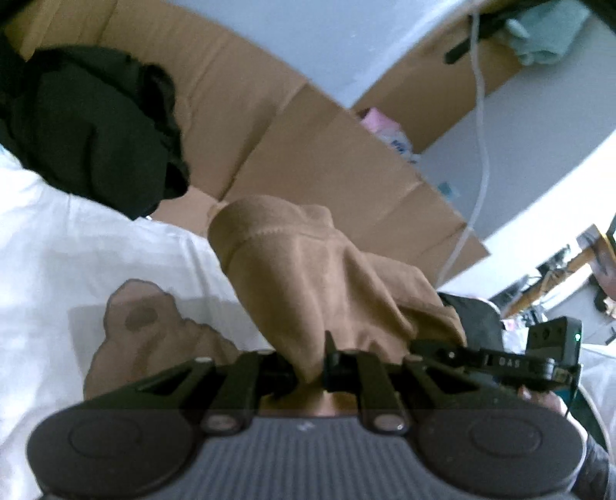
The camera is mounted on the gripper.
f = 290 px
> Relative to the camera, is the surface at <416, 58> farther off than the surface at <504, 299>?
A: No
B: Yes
A
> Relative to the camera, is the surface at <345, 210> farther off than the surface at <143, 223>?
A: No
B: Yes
B
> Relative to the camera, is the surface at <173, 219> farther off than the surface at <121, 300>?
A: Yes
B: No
A
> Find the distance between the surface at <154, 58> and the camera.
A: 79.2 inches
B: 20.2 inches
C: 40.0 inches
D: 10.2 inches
D
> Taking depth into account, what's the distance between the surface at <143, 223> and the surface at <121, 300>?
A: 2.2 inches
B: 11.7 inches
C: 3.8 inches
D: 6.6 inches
C
